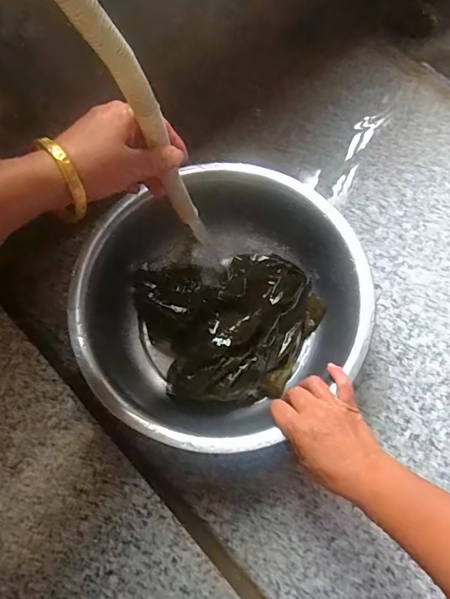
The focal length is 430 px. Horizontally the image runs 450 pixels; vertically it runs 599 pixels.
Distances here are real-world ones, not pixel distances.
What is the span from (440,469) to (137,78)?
1.734 feet

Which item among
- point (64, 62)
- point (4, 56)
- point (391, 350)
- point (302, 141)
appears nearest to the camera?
point (4, 56)

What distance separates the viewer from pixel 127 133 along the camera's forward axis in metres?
0.31

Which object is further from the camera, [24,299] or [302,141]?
[302,141]

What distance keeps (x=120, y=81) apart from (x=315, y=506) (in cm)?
47.7

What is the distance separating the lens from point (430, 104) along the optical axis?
720 mm

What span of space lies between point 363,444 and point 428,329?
0.860 ft

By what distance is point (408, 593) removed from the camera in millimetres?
467

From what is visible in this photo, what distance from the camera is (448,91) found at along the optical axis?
0.72 meters

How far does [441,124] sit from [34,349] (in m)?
0.71

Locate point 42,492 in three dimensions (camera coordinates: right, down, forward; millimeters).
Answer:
(-202, 214, 472)

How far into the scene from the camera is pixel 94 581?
43.6cm

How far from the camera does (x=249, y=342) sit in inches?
20.09

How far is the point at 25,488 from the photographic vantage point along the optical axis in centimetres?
47.3

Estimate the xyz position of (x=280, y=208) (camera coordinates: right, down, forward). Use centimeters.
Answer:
(7.4, -12.2, 57.2)

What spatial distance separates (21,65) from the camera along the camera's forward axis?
0.42m

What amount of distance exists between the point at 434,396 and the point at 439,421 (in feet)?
0.10

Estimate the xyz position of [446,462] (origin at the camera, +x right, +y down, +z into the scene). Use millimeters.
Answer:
(269, 198, 518)

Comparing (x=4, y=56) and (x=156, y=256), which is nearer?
(x=4, y=56)

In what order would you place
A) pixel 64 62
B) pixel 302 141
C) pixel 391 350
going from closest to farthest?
1. pixel 64 62
2. pixel 391 350
3. pixel 302 141

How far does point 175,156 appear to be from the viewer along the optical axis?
0.34 meters

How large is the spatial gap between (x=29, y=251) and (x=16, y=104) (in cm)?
20.2
